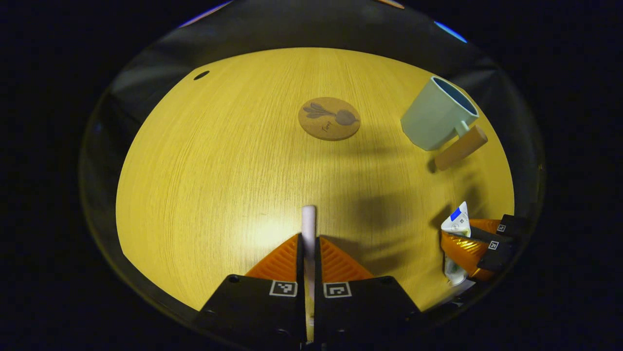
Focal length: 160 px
[INFO] the point at (374, 81) → the coaster at (329, 118) length: 165 millimetres
[INFO] depth gap the coaster at (329, 118) vs the toothbrush at (308, 222): 45 millimetres
[INFO] the point at (375, 121) or the point at (353, 68) farther away: The point at (353, 68)
[INFO] the point at (396, 208)-the point at (374, 81) closer to camera: The point at (396, 208)
[INFO] 3D distance between the toothbrush at (308, 222) and the point at (375, 121): 174 millimetres
[INFO] depth at the point at (207, 278): 119 millimetres
[INFO] depth reading for the point at (366, 176): 167 millimetres
[INFO] depth at the point at (342, 139): 181 millimetres
